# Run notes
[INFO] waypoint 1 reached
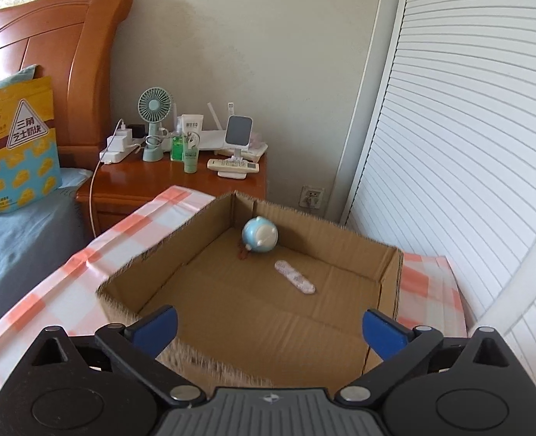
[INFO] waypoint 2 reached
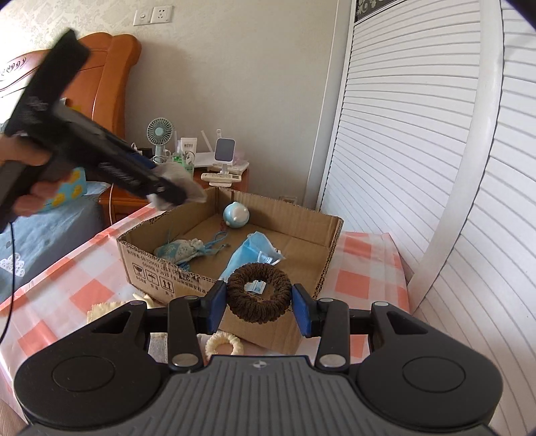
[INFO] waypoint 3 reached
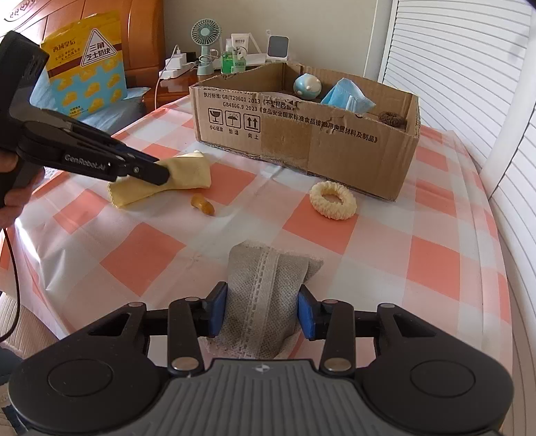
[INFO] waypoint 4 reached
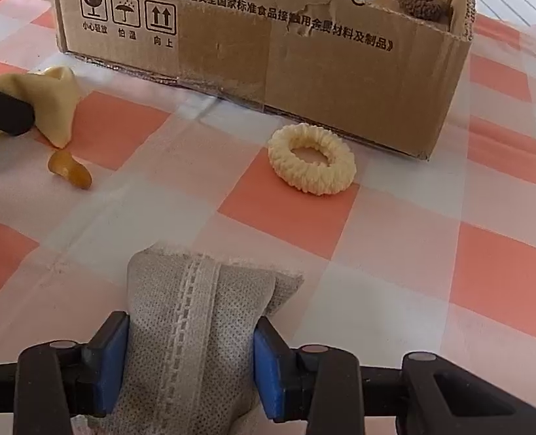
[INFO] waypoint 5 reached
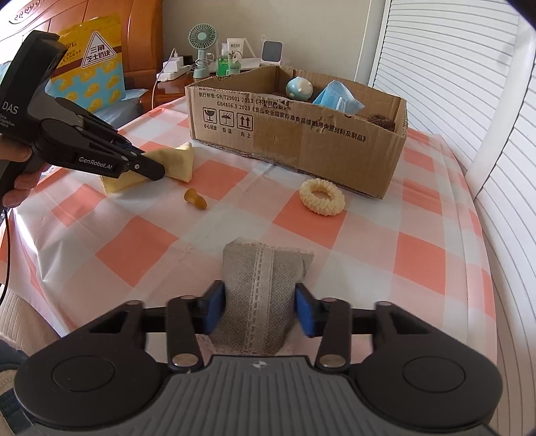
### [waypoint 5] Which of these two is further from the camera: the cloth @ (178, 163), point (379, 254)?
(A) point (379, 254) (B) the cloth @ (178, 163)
B

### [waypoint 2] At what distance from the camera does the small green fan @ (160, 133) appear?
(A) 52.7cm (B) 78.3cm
B

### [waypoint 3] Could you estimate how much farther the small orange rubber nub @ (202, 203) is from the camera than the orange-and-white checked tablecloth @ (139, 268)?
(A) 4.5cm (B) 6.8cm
A

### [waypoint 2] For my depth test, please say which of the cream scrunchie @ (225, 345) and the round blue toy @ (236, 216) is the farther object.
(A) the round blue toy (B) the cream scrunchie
A

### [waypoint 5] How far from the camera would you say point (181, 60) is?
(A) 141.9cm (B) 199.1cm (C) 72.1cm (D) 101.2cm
C

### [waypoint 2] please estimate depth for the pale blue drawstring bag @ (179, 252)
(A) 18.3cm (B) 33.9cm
B

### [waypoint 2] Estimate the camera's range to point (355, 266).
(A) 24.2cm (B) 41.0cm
B

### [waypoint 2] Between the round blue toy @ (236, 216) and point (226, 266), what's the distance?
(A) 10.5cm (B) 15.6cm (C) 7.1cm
A

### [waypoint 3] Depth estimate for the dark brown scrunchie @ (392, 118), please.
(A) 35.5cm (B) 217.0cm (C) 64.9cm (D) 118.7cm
A

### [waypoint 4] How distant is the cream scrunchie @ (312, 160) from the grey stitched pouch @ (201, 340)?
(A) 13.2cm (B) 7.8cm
A

